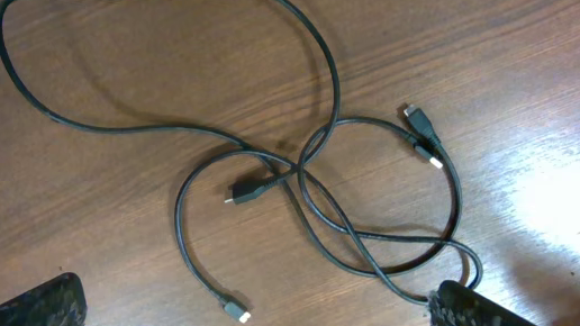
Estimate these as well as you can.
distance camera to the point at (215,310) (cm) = 35.9
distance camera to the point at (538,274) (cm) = 36.9
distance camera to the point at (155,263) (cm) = 35.3
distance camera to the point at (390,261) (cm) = 36.1
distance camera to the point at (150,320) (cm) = 35.7
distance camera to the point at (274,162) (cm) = 34.9
